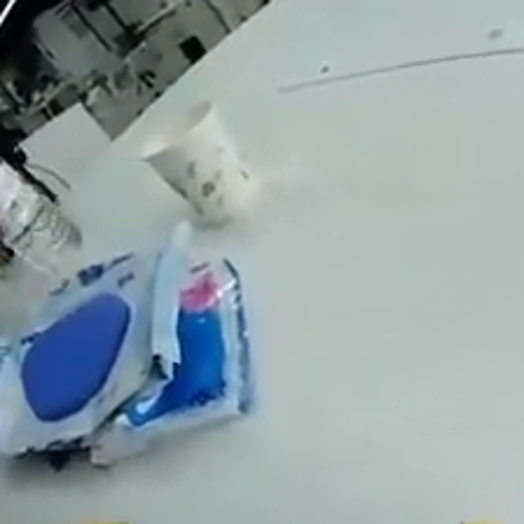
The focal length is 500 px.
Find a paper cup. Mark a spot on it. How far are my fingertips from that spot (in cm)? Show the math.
Where the fingertips would meet: at (322, 513), depth ≈ 12.8 cm
Paper cup: at (192, 155), depth ≈ 33.9 cm
Ahead = object depth - fingertip depth = 33.9 - 12.8 = 21.1 cm
Right of the fingertips ≈ -7.5 cm
Down from the fingertips ≈ -16.7 cm
Straight-line distance = √(ahead² + right² + down²) = √(21.1² + (-7.5)² + (-16.7)²) = 27.9 cm
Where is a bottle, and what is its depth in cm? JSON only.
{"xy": [1, 202], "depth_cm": 36.4}
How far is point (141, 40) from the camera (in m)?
4.606
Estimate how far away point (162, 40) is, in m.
4.433
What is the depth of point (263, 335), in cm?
27.7
